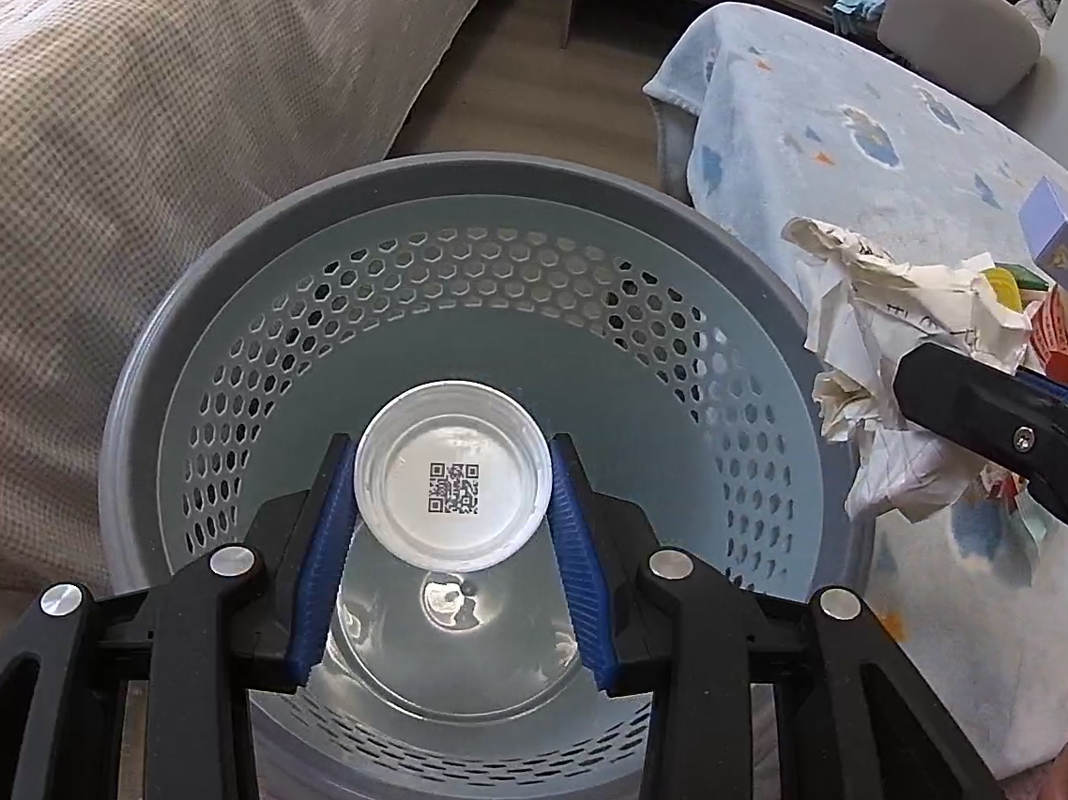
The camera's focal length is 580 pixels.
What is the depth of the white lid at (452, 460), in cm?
12.8
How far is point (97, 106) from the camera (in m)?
0.30
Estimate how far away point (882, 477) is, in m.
0.11
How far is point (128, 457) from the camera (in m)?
0.15
